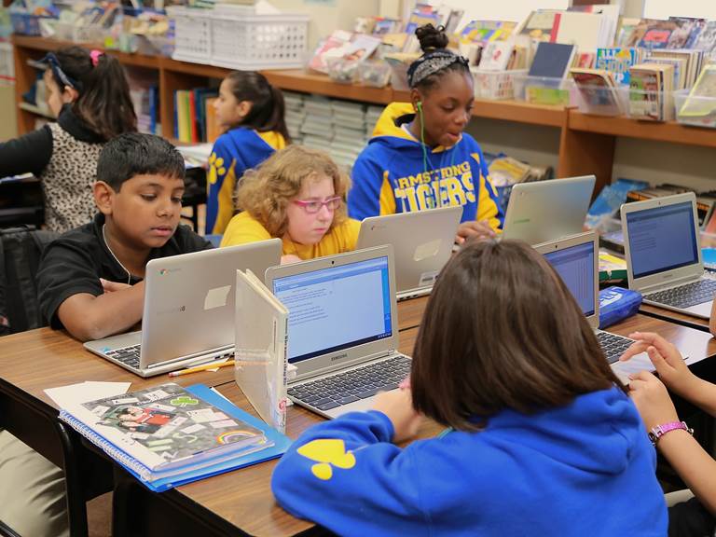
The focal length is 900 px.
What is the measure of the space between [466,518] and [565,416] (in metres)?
0.18

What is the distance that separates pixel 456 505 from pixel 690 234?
5.95 feet

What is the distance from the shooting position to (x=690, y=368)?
6.81 ft

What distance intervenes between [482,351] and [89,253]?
4.19 ft

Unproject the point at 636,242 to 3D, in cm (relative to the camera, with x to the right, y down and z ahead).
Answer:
(78, -7, 253)

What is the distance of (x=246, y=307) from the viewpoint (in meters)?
1.66

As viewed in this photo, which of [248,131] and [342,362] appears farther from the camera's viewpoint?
[248,131]

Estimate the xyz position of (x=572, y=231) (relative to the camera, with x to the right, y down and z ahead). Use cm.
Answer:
(66, -11, 278)

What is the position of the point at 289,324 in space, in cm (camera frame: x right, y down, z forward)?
(-13, 11, 176)

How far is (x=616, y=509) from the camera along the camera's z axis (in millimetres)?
1205

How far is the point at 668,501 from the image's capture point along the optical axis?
1.81 metres

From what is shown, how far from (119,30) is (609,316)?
164 inches

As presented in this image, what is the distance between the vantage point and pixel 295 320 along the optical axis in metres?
1.77

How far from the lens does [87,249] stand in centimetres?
215

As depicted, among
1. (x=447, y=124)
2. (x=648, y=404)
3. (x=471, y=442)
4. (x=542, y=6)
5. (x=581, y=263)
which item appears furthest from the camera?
(x=542, y=6)

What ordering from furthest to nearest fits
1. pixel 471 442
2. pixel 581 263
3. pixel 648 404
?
pixel 581 263, pixel 648 404, pixel 471 442

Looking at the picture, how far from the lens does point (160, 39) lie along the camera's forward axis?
512 cm

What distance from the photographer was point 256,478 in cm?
143

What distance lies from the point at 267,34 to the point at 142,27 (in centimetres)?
112

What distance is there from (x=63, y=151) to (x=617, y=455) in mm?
2846

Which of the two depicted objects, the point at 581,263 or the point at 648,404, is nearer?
the point at 648,404

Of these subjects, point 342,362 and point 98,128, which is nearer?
point 342,362

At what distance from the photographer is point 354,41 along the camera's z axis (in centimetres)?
434
